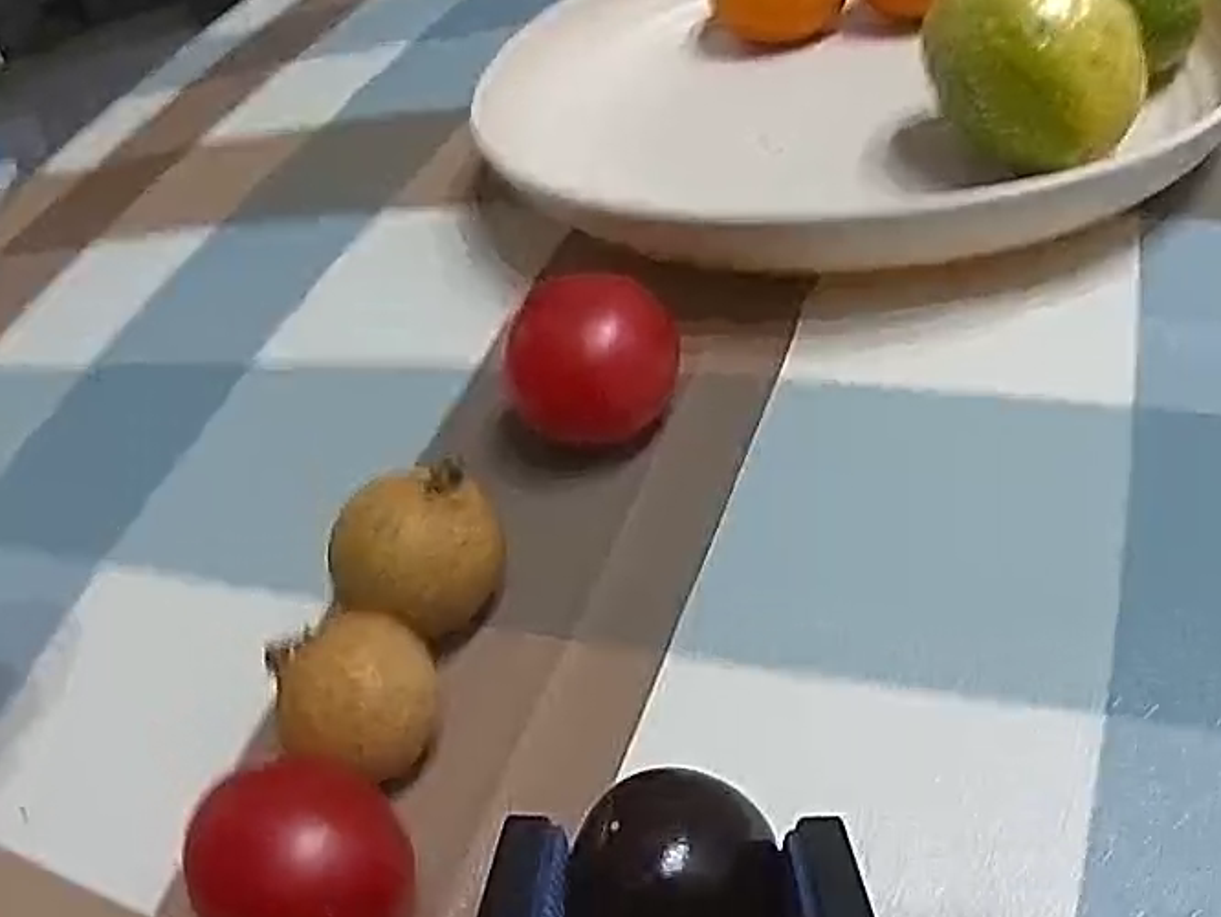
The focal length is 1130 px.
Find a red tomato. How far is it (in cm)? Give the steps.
Pixel: (593, 360)
Endpoints: (590, 270), (590, 459)
Apparent span = 459 - 270 = 189 px
Physical span ~ 3.4 cm
Distance = focal length * physical span / apparent span = 1130 * 3.4 / 189 = 20.3 cm
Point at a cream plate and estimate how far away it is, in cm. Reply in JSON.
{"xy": [616, 145], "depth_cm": 27.4}
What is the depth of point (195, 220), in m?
0.34
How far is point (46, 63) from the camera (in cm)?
268.1
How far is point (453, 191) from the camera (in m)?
0.30
